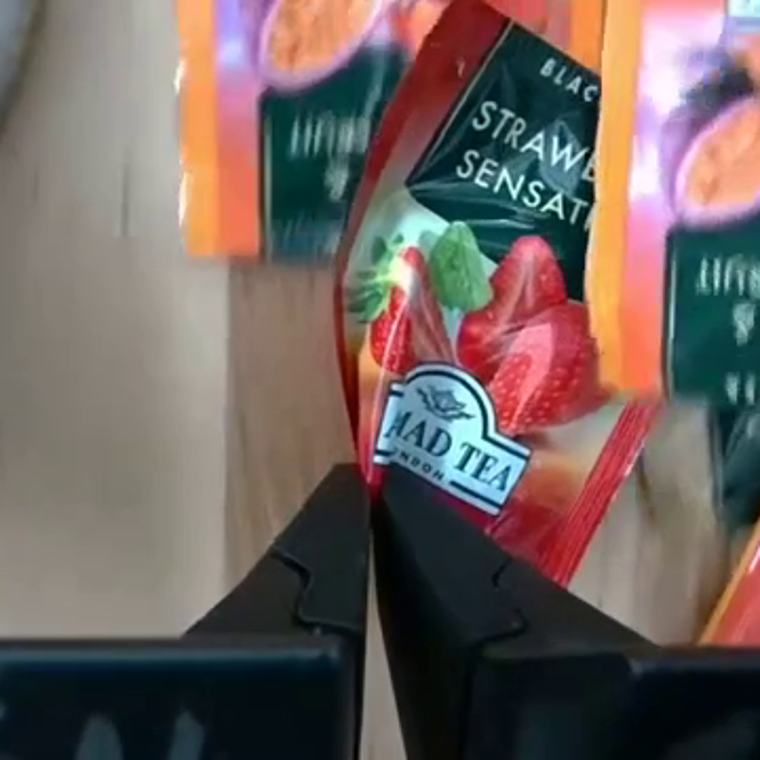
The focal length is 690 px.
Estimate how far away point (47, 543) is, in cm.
10.1
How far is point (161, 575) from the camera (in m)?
0.10
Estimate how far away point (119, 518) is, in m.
0.10
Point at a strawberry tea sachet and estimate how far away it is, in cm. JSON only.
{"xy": [486, 412], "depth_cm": 9.9}
